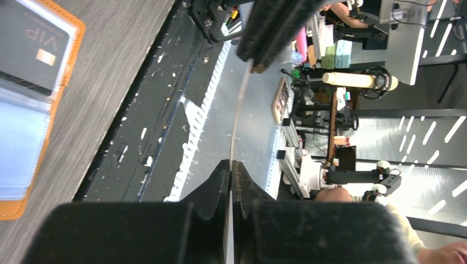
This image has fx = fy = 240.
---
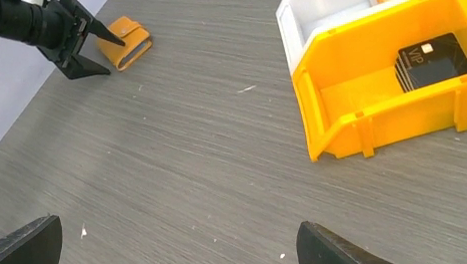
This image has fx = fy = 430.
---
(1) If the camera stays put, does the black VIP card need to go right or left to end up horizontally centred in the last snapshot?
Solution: Left.
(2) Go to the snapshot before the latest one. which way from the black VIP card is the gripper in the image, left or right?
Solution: Right.
